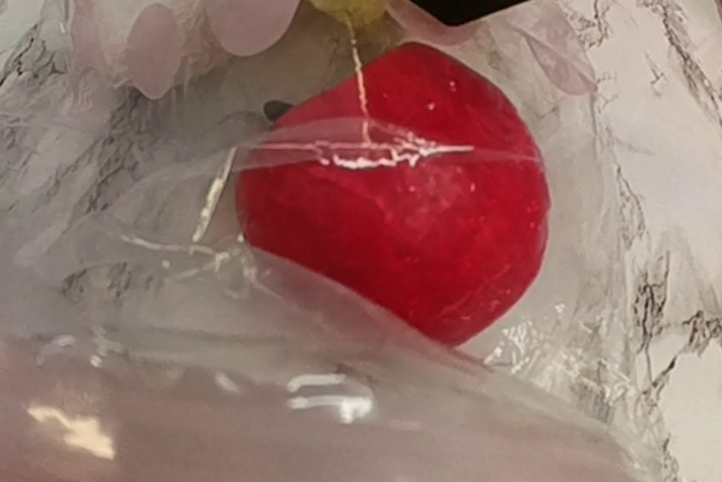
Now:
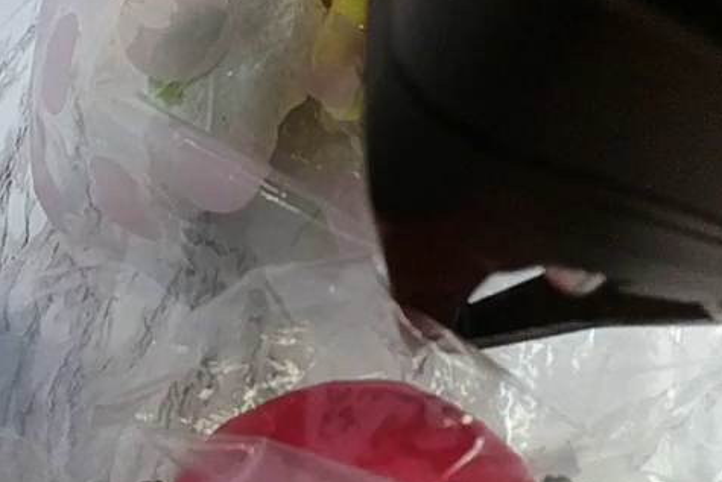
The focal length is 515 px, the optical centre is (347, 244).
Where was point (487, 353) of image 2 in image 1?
hidden
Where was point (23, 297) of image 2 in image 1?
out of view
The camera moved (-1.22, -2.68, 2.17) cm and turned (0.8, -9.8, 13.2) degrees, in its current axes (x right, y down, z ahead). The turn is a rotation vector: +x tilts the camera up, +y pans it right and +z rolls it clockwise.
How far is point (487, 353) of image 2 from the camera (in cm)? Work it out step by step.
In image 1: hidden, so can't triangulate
Depth by eye ≈ 14.0 cm
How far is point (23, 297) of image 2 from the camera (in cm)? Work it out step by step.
In image 1: out of view, so can't triangulate
Depth by eye ≈ 17.6 cm
